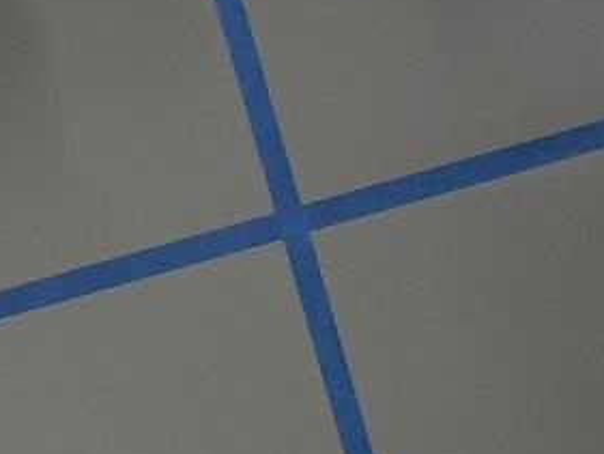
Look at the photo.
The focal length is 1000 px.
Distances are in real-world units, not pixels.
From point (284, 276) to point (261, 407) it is 2 inches.
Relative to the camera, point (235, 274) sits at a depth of 14 inches.
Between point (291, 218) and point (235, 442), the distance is 3 inches.
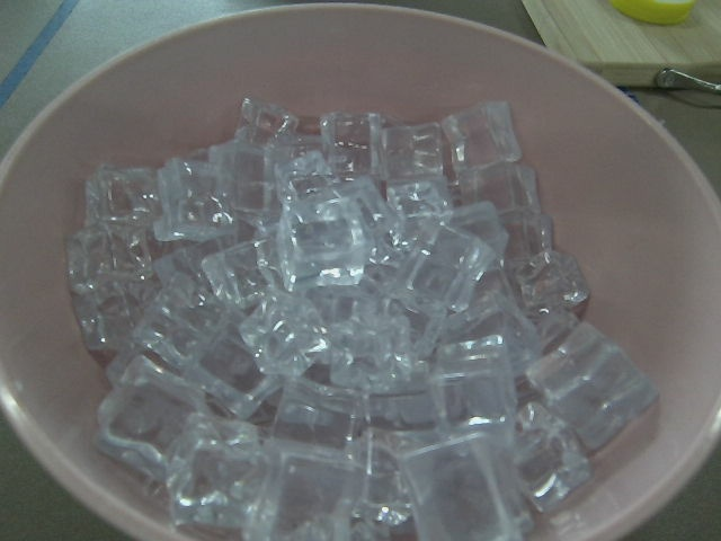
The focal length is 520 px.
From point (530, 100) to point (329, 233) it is 4 inches.
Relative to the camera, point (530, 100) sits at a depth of 8 inches.
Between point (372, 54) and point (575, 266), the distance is 5 inches.
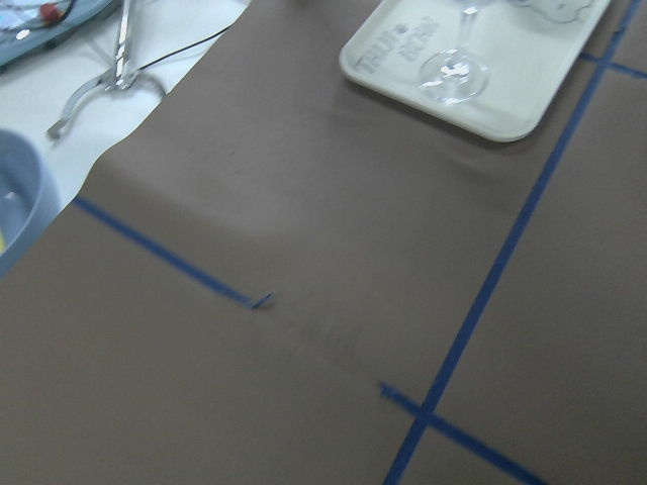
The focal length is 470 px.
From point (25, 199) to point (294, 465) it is 19 inches.
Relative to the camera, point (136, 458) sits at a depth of 15 inches.
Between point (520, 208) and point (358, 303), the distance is 7 inches.
